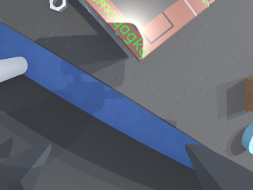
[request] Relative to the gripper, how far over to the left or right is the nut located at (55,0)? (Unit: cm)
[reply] Left: 6.2cm.
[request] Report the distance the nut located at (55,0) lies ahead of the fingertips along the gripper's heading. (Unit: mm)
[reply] 72mm.
